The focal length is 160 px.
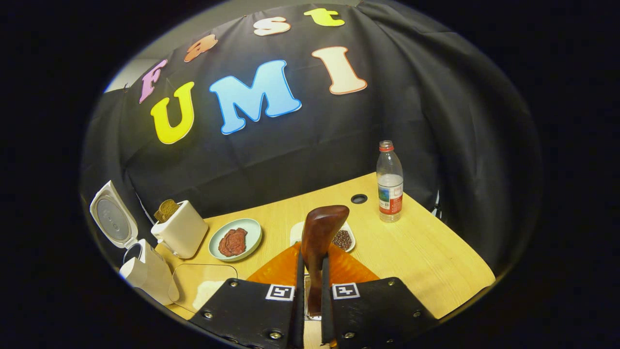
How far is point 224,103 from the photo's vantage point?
51.6 cm

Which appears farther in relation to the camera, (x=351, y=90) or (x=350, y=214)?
(x=351, y=90)

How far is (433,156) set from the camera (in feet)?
1.65

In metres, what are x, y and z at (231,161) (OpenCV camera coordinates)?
(-0.344, -0.078, 0.611)

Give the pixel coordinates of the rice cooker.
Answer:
(145, 272)

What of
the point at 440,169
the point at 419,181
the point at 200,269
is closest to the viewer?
the point at 200,269

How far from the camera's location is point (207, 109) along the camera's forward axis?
0.51 m

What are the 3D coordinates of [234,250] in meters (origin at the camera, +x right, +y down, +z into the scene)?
(-0.221, 0.238, 0.362)

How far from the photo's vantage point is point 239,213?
0.62 metres

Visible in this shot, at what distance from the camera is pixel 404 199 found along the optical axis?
41.0cm

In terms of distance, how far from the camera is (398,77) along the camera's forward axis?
463 mm

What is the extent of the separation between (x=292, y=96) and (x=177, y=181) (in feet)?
2.45

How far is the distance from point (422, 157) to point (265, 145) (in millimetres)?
664

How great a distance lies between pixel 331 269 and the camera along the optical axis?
9.1cm

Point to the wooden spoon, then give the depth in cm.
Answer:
[320, 243], 9.6 cm

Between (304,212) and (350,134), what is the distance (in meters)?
0.40

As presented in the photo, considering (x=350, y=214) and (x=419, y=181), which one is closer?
(x=350, y=214)

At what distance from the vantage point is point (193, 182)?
62.1 cm

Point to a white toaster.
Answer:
(180, 232)

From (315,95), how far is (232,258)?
0.70 m
